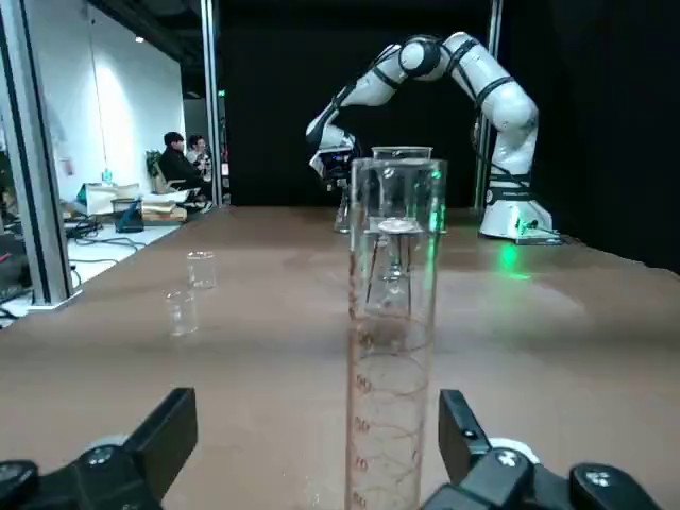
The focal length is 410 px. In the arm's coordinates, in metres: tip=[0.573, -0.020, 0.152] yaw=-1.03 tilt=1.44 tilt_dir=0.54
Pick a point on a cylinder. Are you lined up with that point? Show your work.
Cylinder: at (392, 340)
Going straight down, the gripper lands: below the picture
Error right in the picture ≈ 0.025 m
Error up in the picture ≈ -0.010 m, ignoring height (the point only appears above the landing spot because of the viewpoint)
Picture right, in the arm's axes = (cos(yaw), sin(yaw)) = (cos(-1.03), sin(-1.03)) = (0.515, -0.857)
Picture up, in the arm's axes = (-sin(yaw), cos(yaw)) = (0.857, 0.515)
Move = error right · picture right + error up · picture up = 0.025 · (0.515, -0.857) + (-0.010) · (0.857, 0.515) = (0.004, -0.027) m
Goal = tip + move = (0.573, -0.020) + (0.004, -0.027) = (0.577, -0.047) m
Length of the move = √(0.004² + (-0.027)²) = 0.027 m
Lined up (within 0.02 m)? 0.027 ≥ 0.02, so no
